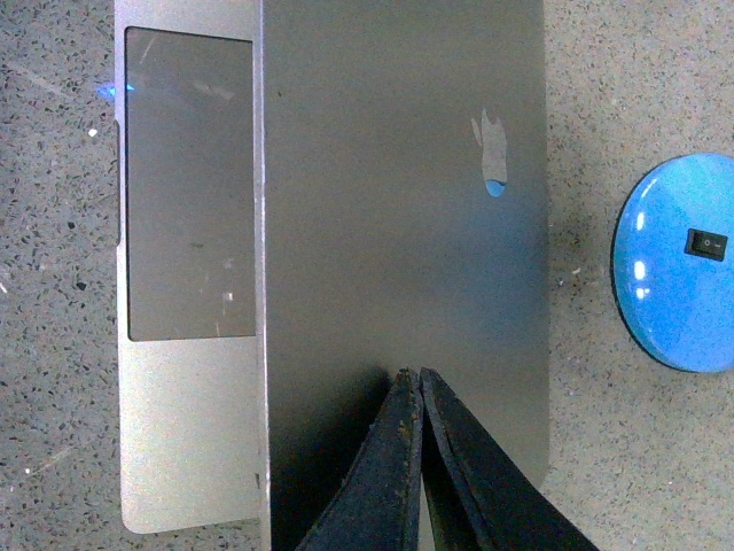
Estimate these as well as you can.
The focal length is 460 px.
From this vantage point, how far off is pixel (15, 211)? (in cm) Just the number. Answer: 18.8
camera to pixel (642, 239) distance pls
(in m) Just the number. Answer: 0.267
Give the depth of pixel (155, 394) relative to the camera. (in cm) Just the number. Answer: 20.0
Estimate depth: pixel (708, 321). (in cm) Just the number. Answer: 27.5
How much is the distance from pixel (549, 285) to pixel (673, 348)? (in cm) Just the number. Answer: 9.1
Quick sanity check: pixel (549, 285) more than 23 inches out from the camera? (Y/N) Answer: N.
